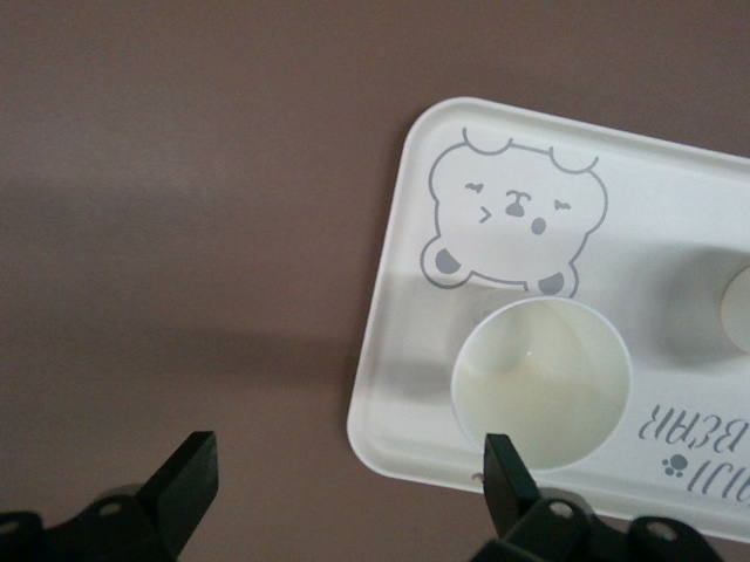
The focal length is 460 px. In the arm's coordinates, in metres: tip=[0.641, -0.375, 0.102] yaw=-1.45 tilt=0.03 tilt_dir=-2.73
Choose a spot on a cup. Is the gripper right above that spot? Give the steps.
Cup: at (543, 369)
Spot straight below the gripper: (359, 372)
Error right in the image ~ 0.108 m
Error up in the image ~ -0.002 m
Image right, in the arm's axes = (cos(yaw), sin(yaw)) = (cos(-1.45), sin(-1.45)) = (0.121, -0.993)
Image up, in the arm's axes = (-sin(yaw), cos(yaw)) = (0.993, 0.121)
Move = error right * image right + error up * image up = 0.108 * (0.121, -0.993) + (-0.002) * (0.993, 0.121) = (0.011, -0.107) m
Target = tip + move = (0.641, -0.375) + (0.011, -0.107) = (0.652, -0.482) m
Length of the move = sqrt(0.011**2 + (-0.107)**2) = 0.108 m
Lined up (within 0.02 m)? 0.108 >= 0.02, so no
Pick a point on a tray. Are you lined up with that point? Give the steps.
Tray: at (631, 227)
Spot straight below the gripper: (359, 372)
Error right in the image ~ 0.158 m
Error up in the image ~ 0.081 m
Image right, in the arm's axes = (cos(yaw), sin(yaw)) = (cos(-1.45), sin(-1.45)) = (0.121, -0.993)
Image up, in the arm's axes = (-sin(yaw), cos(yaw)) = (0.993, 0.121)
Move = error right * image right + error up * image up = 0.158 * (0.121, -0.993) + 0.081 * (0.993, 0.121) = (0.100, -0.147) m
Target = tip + move = (0.641, -0.375) + (0.100, -0.147) = (0.741, -0.522) m
Length of the move = sqrt(0.100**2 + (-0.147)**2) = 0.178 m
Lined up (within 0.02 m)? 0.178 >= 0.02, so no
